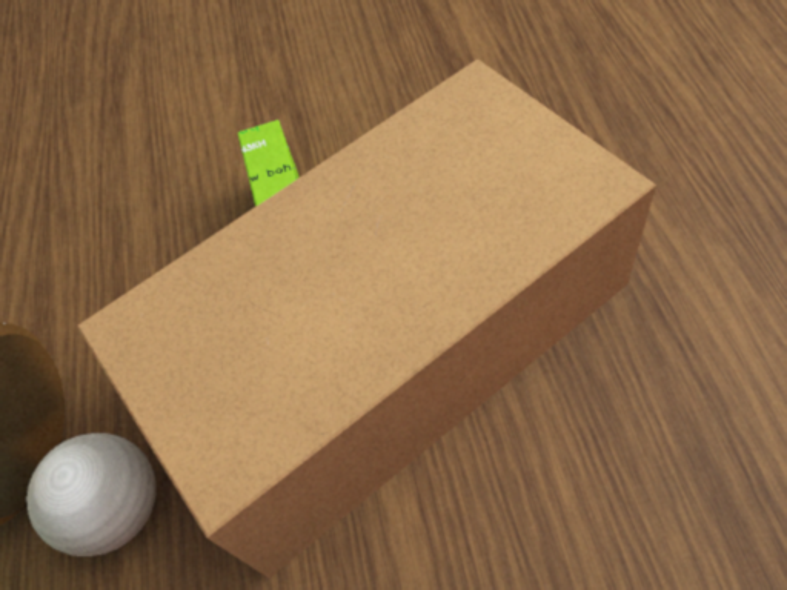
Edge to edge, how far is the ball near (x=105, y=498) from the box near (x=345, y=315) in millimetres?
11
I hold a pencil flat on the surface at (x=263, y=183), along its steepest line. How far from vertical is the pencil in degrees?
90
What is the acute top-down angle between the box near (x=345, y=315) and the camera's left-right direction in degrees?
38
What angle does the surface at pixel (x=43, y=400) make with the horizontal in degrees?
90
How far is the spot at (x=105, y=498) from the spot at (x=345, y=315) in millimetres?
102
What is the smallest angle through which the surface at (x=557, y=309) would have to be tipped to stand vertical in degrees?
0
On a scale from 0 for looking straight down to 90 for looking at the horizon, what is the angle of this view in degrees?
32
